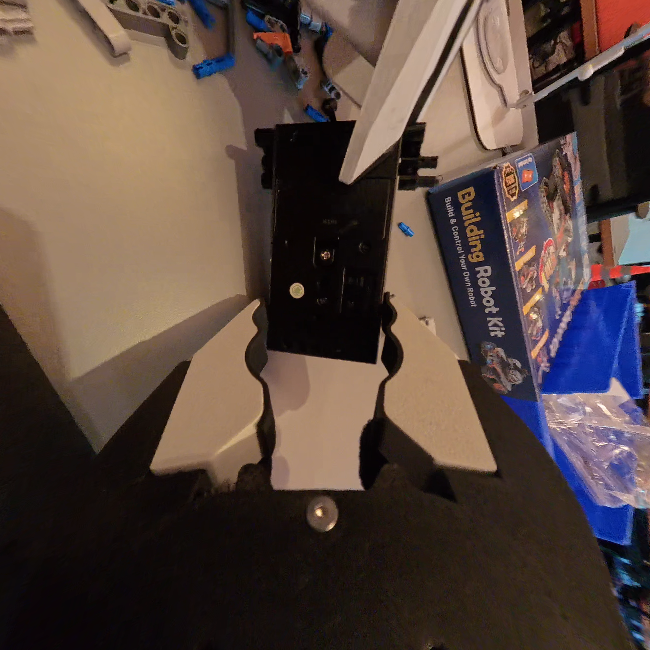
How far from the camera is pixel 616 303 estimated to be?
368mm

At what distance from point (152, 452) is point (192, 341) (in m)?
0.078

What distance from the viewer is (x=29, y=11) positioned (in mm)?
100

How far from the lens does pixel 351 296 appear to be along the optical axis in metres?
0.128

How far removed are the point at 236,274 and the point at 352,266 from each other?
64mm

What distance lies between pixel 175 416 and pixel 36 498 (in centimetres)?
6.5

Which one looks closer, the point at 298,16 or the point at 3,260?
the point at 3,260

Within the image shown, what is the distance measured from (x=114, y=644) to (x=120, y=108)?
168 millimetres

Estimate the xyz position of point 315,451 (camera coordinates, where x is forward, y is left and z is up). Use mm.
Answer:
(177, 6, -82)

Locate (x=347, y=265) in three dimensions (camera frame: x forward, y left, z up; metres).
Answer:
(0.127, -0.011, 0.028)

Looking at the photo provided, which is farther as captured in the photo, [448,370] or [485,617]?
[448,370]

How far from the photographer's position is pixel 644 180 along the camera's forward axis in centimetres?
89.8

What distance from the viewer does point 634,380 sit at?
1.481ft

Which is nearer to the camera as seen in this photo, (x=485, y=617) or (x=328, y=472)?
(x=485, y=617)

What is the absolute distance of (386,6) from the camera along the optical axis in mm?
94

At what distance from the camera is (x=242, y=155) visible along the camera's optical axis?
0.149 metres

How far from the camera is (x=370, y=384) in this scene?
0.685 feet

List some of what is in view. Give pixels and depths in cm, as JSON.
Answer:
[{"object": "small screw", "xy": [326, 254], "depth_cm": 12.8}, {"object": "printed blue box", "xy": [510, 263], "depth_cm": 23.0}, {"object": "block", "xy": [327, 228], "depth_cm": 12.6}, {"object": "black pins", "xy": [416, 165], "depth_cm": 11.9}, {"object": "pale round sticker", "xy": [297, 290], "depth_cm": 13.2}]
